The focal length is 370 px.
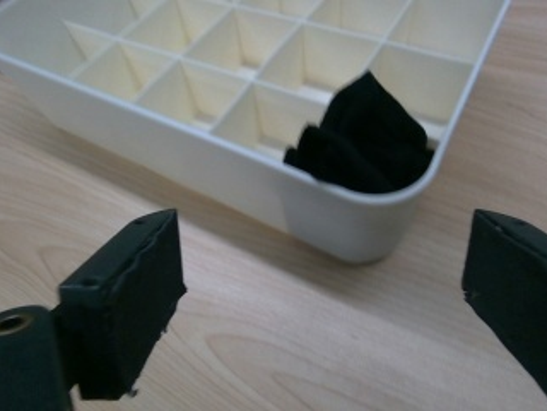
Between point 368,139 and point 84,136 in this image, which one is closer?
point 368,139

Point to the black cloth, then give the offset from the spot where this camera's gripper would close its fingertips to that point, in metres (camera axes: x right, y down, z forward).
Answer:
(366,136), offset (0.031, -0.042, 0.068)

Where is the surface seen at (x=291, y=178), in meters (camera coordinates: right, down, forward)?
(0.008, -0.011, 0.152)

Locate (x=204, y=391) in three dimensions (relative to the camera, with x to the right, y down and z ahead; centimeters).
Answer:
(-3.3, 9.0, 18.1)

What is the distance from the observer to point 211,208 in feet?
0.78

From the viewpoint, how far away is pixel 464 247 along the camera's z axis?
7.92 inches

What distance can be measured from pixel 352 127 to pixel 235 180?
0.209ft

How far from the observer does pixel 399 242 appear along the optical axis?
207 mm

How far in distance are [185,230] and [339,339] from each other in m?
0.11

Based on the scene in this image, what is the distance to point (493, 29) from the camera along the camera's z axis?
0.587 feet

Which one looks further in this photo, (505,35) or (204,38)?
(505,35)

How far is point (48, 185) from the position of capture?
266 millimetres

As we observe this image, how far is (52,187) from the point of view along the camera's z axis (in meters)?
0.27

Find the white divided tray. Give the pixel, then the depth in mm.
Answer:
(212,161), 181 mm

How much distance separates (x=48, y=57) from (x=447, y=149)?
29.2cm

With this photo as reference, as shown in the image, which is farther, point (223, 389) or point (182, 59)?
point (182, 59)

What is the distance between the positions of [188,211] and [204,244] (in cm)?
2.7

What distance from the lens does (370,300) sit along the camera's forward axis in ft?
0.63

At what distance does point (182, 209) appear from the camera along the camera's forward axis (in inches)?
9.42
